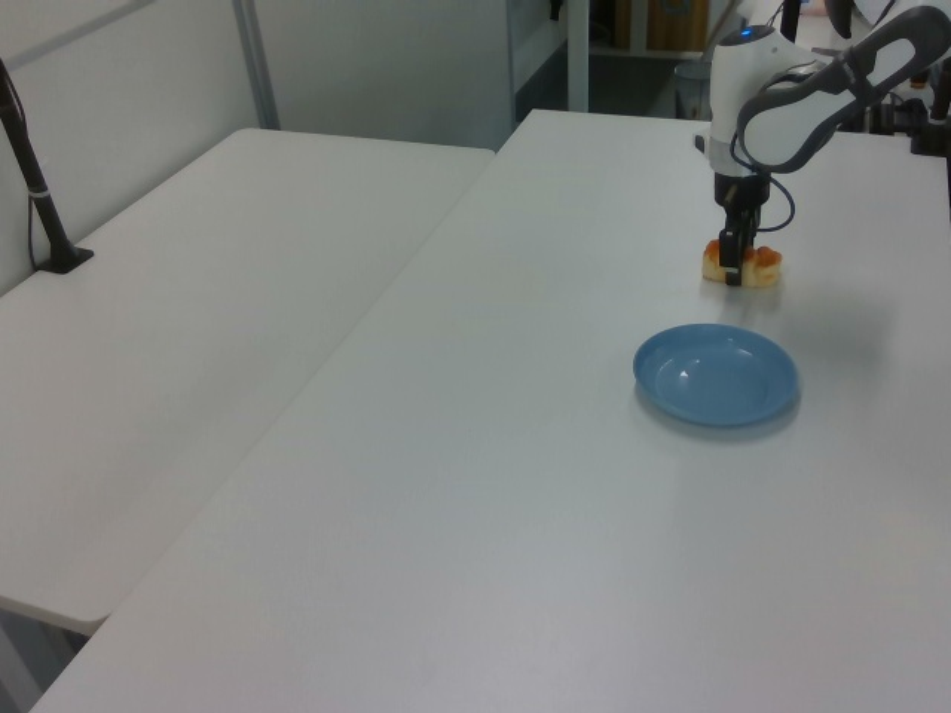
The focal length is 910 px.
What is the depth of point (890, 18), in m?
0.952
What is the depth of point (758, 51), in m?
1.109
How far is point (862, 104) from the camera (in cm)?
99.1
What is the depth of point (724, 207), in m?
1.256
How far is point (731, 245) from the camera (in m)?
1.249
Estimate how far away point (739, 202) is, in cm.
123.8
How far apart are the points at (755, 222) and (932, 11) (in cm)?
42.0
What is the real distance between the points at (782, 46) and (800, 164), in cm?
15.9
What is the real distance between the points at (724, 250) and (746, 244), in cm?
4.1
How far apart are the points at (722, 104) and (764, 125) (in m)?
0.125
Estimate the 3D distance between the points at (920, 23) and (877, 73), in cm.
6.2
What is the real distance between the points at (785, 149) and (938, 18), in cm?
20.0
